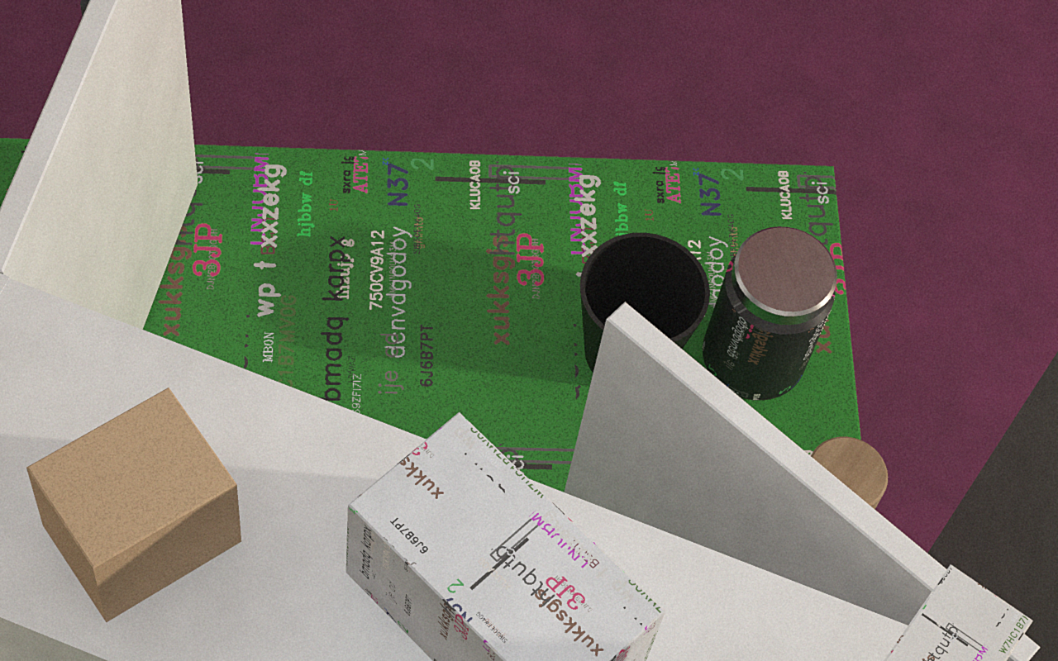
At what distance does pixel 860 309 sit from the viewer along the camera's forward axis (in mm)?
2322

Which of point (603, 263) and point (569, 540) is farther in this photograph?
point (603, 263)

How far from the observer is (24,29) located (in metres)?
2.403

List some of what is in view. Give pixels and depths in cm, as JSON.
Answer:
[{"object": "box", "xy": [136, 503], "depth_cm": 91.4}]

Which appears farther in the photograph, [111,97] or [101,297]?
[101,297]

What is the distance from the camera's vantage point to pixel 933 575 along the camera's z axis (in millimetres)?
1002

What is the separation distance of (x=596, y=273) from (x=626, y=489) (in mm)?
220

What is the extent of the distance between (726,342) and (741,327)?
3.0cm

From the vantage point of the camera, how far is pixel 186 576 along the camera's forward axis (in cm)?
96.9

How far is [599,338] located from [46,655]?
1.517 ft

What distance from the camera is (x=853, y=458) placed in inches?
51.61

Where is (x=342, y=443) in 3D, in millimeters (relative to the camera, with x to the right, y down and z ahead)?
(-88, 53, 1008)

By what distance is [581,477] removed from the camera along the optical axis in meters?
1.203

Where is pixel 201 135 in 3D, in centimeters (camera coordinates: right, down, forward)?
(-36.1, -21.5, 235.6)

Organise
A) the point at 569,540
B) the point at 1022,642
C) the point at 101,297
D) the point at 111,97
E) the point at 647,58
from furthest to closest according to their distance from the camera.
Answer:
1. the point at 647,58
2. the point at 101,297
3. the point at 111,97
4. the point at 1022,642
5. the point at 569,540

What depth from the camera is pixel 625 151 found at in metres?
2.394

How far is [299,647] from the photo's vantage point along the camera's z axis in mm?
958

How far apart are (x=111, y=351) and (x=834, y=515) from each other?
0.353 meters
